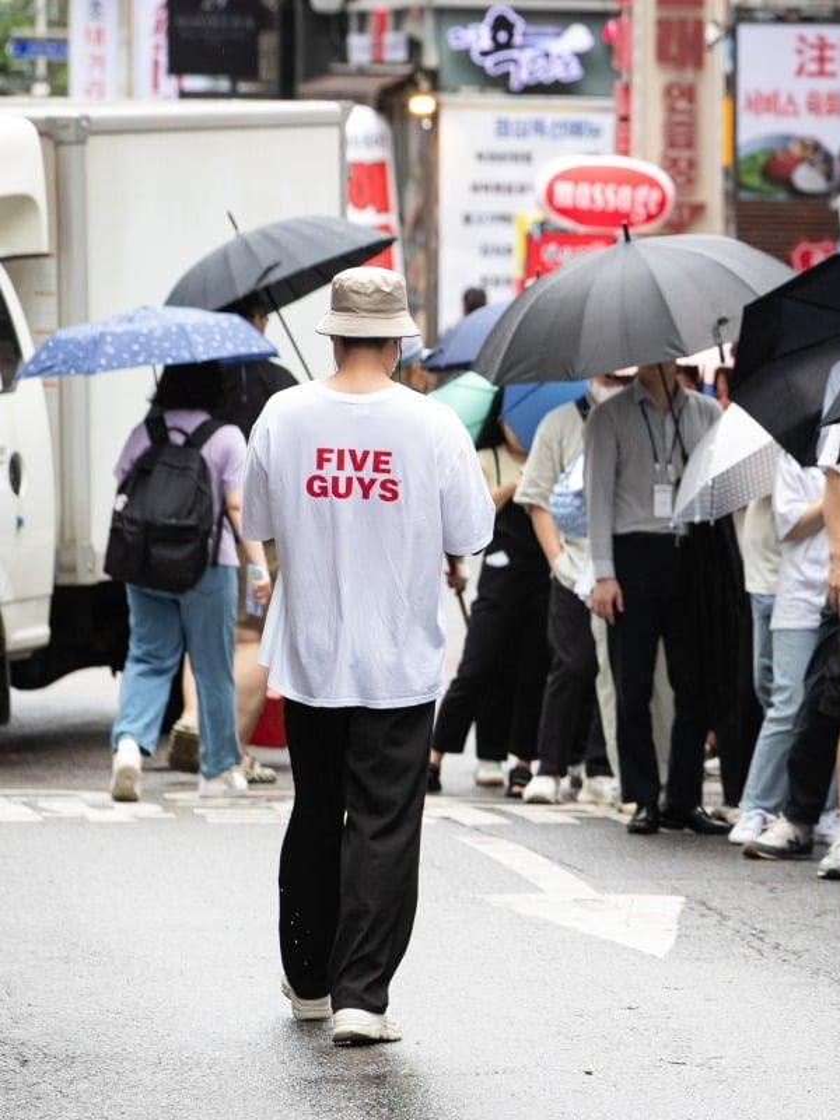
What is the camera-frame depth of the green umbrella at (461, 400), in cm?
2506.2
